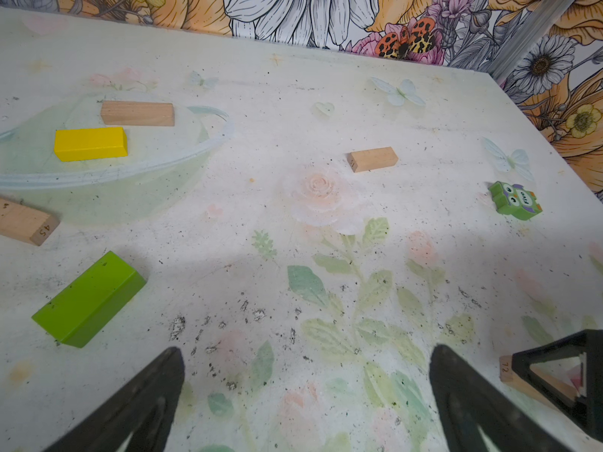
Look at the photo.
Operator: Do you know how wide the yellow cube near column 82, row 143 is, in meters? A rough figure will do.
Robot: 0.03 metres
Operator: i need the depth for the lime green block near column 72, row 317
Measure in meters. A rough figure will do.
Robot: 0.18 metres
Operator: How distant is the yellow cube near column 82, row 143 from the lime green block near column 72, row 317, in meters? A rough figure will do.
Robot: 0.18 metres
